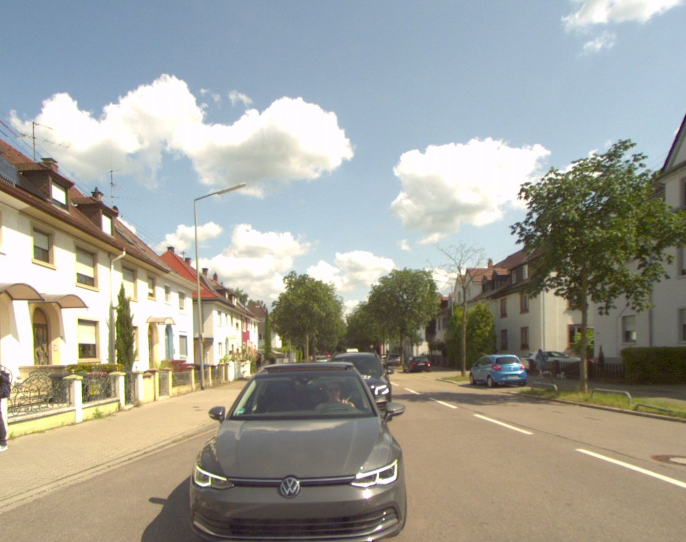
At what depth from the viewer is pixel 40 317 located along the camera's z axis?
15211 millimetres

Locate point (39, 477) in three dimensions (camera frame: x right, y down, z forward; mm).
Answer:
(-4273, 2847, 5777)

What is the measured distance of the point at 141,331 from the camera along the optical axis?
22.9m

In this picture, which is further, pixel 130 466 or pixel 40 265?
pixel 40 265

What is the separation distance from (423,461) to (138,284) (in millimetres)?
20123

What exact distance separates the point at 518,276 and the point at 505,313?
11.7 ft

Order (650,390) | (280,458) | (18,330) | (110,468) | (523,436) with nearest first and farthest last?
(280,458) < (110,468) < (523,436) < (18,330) < (650,390)

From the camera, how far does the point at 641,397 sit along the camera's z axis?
51.2ft

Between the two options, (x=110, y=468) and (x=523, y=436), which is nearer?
(x=110, y=468)

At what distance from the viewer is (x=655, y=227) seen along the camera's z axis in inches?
581

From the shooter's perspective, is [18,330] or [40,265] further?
[40,265]

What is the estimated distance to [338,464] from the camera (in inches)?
132

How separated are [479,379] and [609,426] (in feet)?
38.6

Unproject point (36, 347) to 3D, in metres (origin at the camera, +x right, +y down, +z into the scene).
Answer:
(-10.37, 2.56, 14.75)

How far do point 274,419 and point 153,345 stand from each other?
866 inches

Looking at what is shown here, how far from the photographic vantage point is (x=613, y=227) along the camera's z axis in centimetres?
1414

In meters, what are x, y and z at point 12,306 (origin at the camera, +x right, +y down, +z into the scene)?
(-10.08, 1.06, 13.48)

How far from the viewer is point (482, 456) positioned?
6.98 m

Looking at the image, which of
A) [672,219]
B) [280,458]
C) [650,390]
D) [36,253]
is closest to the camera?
[280,458]

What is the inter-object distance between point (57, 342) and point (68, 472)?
442 inches

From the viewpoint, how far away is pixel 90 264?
1884 cm

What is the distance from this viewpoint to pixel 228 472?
3270 millimetres

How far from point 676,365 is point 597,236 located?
9095mm
